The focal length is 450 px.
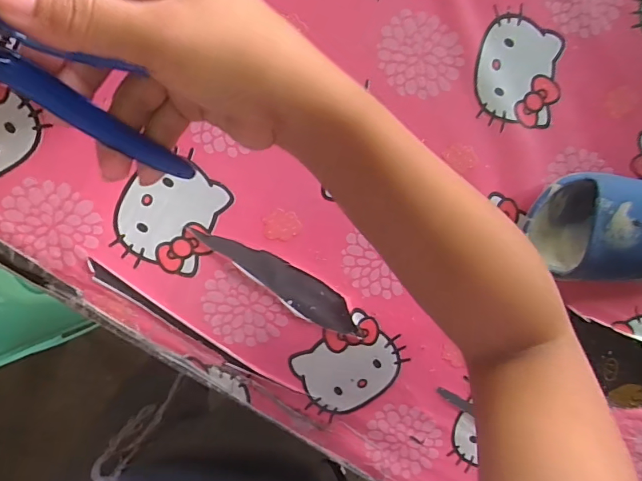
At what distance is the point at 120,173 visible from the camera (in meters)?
0.216

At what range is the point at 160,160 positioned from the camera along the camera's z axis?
22.2cm

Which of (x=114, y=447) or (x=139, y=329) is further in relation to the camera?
(x=114, y=447)

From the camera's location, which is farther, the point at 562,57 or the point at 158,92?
the point at 562,57

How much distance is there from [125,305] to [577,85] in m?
0.397

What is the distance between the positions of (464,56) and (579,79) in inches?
3.98

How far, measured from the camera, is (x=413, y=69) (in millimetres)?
353

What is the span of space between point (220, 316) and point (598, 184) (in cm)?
30.2

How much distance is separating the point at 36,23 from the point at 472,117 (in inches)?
11.69

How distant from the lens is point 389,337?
0.363 metres

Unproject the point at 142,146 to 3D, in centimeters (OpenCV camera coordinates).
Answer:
(-8.5, -4.4, 21.9)

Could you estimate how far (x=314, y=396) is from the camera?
35.7cm

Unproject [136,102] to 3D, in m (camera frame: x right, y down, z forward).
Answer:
(-0.085, -0.063, 0.214)

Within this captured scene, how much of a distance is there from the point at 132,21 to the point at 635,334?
0.446 m

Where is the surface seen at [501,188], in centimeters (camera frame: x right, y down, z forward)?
(14.8, -4.2, 37.0)

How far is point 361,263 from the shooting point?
1.173ft

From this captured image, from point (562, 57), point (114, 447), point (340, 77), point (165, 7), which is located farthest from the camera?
point (114, 447)

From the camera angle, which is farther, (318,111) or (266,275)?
(266,275)

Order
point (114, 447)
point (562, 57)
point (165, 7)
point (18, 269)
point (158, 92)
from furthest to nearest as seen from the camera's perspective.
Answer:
point (114, 447)
point (562, 57)
point (18, 269)
point (158, 92)
point (165, 7)

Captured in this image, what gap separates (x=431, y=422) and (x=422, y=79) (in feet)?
0.915

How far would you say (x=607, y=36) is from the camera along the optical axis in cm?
37.2

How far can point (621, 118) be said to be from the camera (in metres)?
0.375

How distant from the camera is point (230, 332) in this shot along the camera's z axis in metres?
0.349
